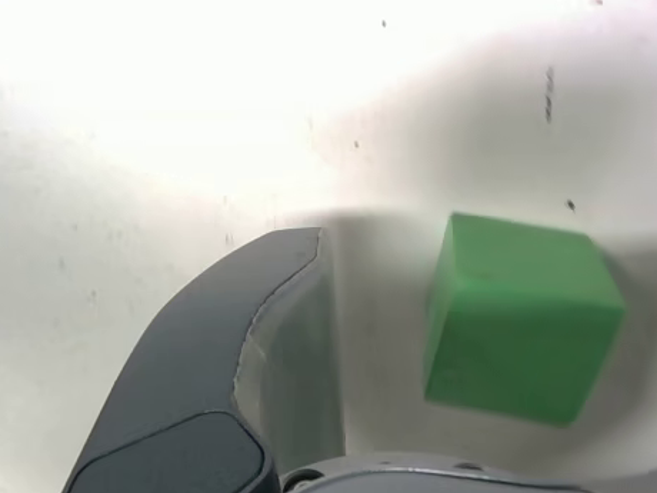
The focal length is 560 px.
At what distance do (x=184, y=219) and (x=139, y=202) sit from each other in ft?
0.051

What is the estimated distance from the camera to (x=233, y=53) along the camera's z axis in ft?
0.506

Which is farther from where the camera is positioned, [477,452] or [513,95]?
[477,452]

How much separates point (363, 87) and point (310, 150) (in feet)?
0.077

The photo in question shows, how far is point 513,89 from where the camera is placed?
0.147m

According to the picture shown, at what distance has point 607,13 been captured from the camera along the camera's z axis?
0.136 meters

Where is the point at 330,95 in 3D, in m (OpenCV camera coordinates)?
(0.001, -0.041, 0.155)

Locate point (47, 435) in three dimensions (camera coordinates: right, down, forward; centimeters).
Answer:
(-12.7, 8.5, 24.4)

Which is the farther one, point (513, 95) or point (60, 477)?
point (60, 477)

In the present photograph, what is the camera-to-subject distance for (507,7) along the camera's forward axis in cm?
13.9

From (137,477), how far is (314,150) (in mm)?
113

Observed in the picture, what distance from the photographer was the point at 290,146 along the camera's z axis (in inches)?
6.45

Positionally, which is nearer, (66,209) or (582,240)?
(582,240)

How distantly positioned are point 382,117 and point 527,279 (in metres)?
0.059

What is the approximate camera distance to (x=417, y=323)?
7.31 inches

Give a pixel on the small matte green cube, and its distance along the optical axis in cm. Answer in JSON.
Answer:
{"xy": [523, 315], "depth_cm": 12.7}

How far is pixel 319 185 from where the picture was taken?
0.168m

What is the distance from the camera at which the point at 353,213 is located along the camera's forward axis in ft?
0.560
